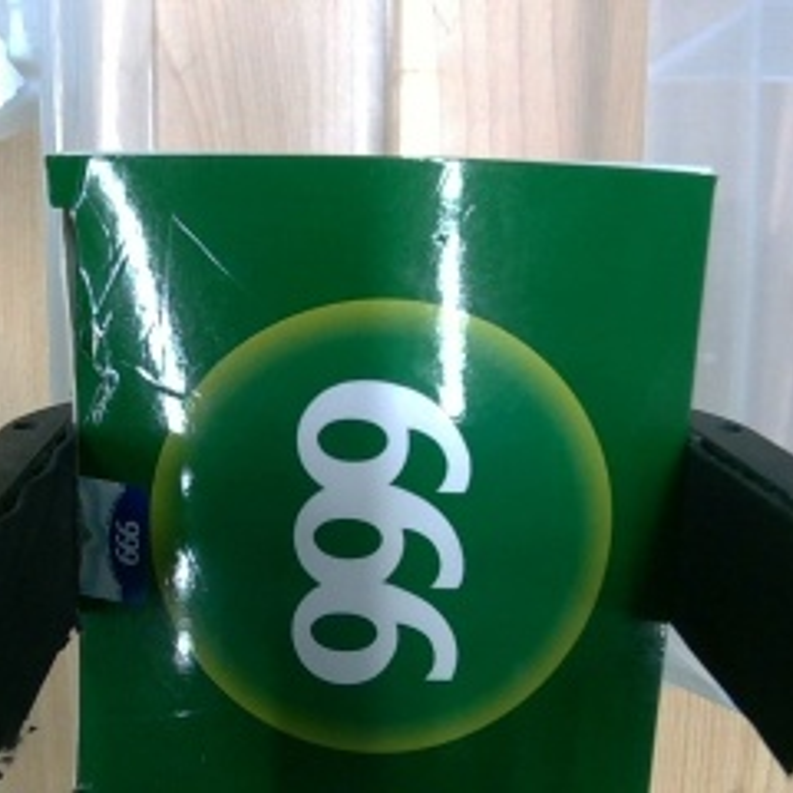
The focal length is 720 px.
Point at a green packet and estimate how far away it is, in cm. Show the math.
Position in the image: (384, 335)
Endpoints: (84, 474), (675, 474)
Apparent size = 675 - 84 = 591 px
True size ≈ 7.0 cm
Distance = focal length * true size / apparent size = 720 * 7.0 / 591 = 8.5 cm
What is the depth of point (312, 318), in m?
0.079
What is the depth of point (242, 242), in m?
0.079
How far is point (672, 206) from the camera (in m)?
0.078
